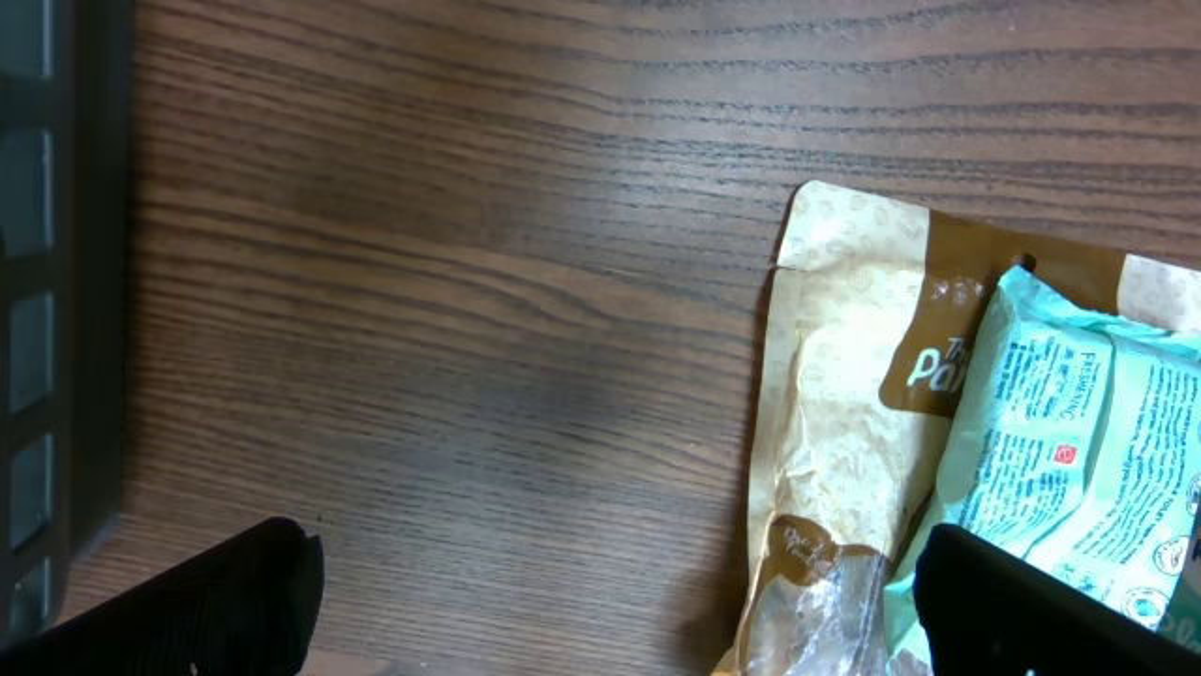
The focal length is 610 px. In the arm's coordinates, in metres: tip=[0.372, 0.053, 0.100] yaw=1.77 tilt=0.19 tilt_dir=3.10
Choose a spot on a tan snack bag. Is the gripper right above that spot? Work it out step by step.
Tan snack bag: pixel (890, 271)
Where the gripper would land: (584, 355)
Offset right in the image ≈ 0.094 m
Offset up in the image ≈ 0.029 m
Image right, in the arm's axes = (cos(yaw), sin(yaw)) = (cos(1.77), sin(1.77)) = (-0.198, 0.980)
Image up, in the arm's axes = (-sin(yaw), cos(yaw)) = (-0.980, -0.198)
Move = offset right × image right + offset up × image up = 0.094 × (-0.198, 0.980) + 0.029 × (-0.980, -0.198) = (-0.047, 0.086) m
Target = tip + move = (0.372, 0.053) + (-0.047, 0.086) = (0.325, 0.139) m
Length of the move = √((-0.047)² + 0.086²) = 0.098 m
Lined up (within 0.02 m)? 0.098 ≥ 0.02, so no
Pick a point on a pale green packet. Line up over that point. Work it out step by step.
Pale green packet: pixel (1070, 468)
Where the gripper would land: (584, 355)
Offset right in the image ≈ 0.139 m
Offset up in the image ≈ -0.023 m
Image right, in the arm's axes = (cos(yaw), sin(yaw)) = (cos(1.77), sin(1.77)) = (-0.198, 0.980)
Image up, in the arm's axes = (-sin(yaw), cos(yaw)) = (-0.980, -0.198)
Move = offset right × image right + offset up × image up = 0.139 × (-0.198, 0.980) + (-0.023) × (-0.980, -0.198) = (-0.005, 0.141) m
Target = tip + move = (0.372, 0.053) + (-0.005, 0.141) = (0.367, 0.194) m
Length of the move = √((-0.005)² + 0.141²) = 0.141 m
Already lined up (within 0.02 m)? 0.141 ≥ 0.02, so no
